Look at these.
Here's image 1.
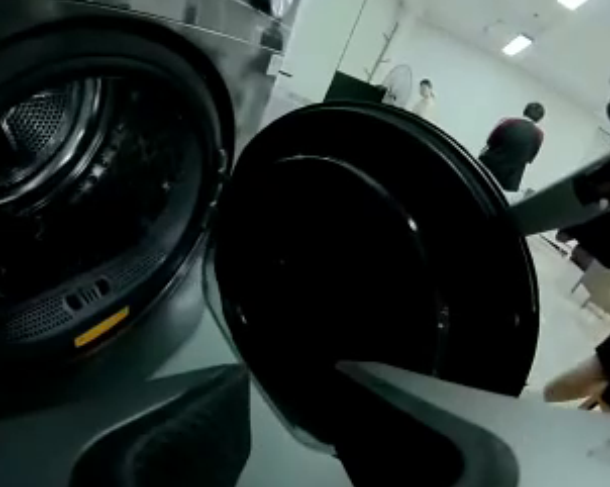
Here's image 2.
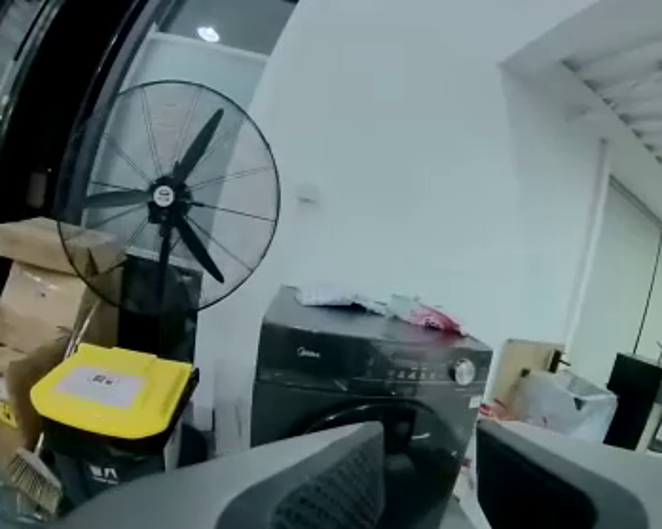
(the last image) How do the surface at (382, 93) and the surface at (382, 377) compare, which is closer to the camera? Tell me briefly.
The nearer one is the surface at (382, 377).

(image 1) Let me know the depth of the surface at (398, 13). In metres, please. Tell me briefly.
3.897 m.

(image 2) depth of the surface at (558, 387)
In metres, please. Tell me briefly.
That's 1.188 m.

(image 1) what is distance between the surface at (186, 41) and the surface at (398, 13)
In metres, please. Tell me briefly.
Somewhere around 5.210 m.

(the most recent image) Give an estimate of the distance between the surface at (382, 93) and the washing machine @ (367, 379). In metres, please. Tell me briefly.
I'd say 1.304 m.

